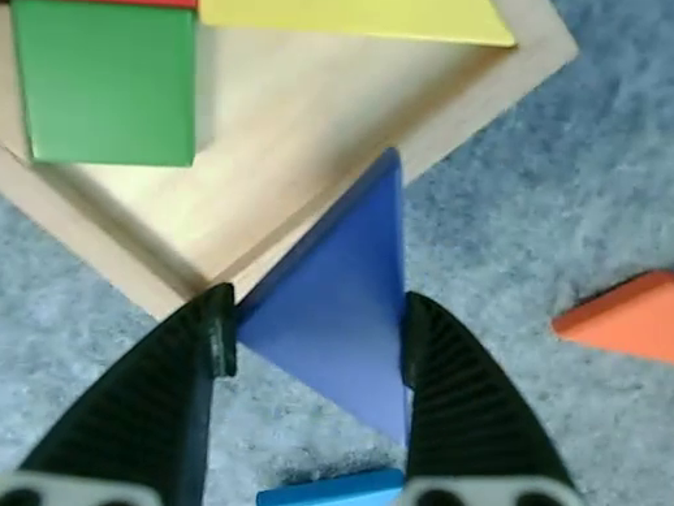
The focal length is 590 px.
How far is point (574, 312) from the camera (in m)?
0.176
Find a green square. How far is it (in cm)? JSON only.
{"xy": [107, 69], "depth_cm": 12.4}
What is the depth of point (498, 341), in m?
0.181
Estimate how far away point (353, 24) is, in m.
0.125
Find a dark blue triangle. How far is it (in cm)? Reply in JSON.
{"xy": [324, 315], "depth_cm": 11.4}
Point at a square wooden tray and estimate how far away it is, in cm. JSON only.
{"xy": [301, 108], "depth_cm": 14.0}
